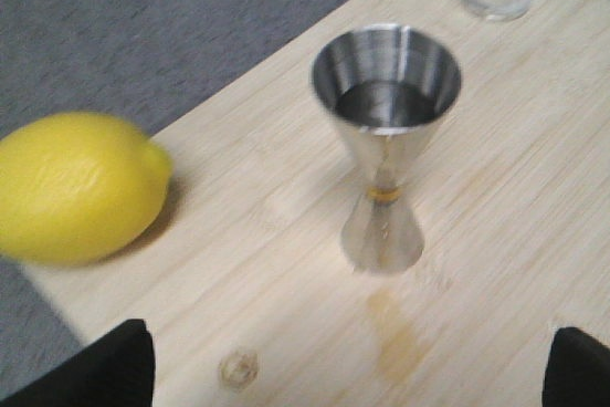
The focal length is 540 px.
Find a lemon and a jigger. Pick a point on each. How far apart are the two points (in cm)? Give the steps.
Lemon: at (84, 177), depth ~ 22.2 cm
Jigger: at (387, 81), depth ~ 19.0 cm
Difference in the image plane ~ 12.5 cm
Depth difference = 22.2 - 19.0 = 3.2 cm
Total distance = sqrt(difference in the image plane**2 + depth difference**2) = sqrt(12.5**2 + 3.2**2) = 12.9 cm
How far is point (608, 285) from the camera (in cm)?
25.4
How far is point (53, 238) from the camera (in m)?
0.23
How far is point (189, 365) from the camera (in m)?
0.24
